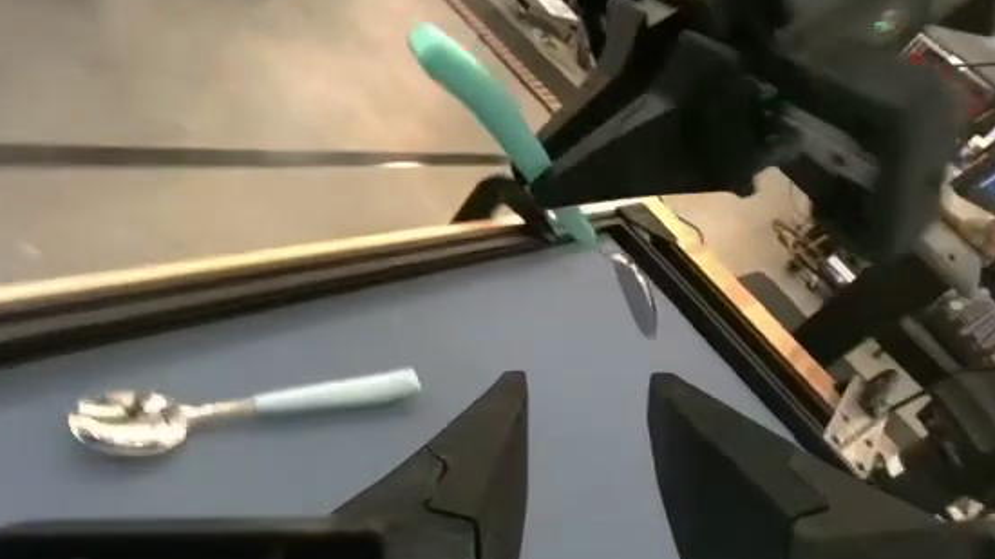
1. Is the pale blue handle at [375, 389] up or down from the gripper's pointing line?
Down
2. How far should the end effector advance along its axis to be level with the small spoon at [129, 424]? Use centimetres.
11.0 cm
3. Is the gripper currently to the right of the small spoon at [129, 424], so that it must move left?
Yes
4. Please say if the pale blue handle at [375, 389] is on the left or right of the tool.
Left
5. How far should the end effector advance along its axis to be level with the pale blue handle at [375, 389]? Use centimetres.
18.4 cm
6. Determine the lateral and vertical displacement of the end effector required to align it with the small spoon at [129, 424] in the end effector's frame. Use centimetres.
Left: 17.9 cm; down: 7.6 cm
